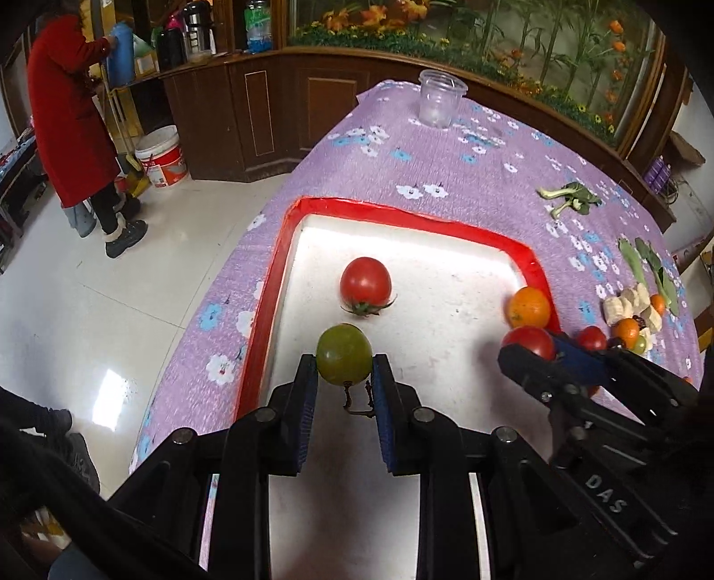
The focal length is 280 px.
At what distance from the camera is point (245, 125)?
1.13 m

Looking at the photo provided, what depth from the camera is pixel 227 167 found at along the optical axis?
1338 mm

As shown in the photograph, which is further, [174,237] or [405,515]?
[174,237]

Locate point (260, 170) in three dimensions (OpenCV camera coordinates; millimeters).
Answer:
(-464, -686, 1390)

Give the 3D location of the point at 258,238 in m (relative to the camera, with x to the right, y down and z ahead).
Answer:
(-0.070, -0.044, 0.216)

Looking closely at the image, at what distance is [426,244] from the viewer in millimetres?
206

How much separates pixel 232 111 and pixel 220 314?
1301 millimetres

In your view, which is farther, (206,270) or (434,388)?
(206,270)

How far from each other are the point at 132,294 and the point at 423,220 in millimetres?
1342

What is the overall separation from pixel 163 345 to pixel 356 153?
104.1 centimetres

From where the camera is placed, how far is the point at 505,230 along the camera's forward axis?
247 millimetres

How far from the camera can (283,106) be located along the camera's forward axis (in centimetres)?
112.8

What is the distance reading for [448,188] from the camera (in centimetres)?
27.5

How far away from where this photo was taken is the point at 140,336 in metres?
0.93

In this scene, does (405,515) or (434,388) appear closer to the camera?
(405,515)

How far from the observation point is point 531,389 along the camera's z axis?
3.88 inches

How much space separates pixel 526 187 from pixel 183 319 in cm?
116.6
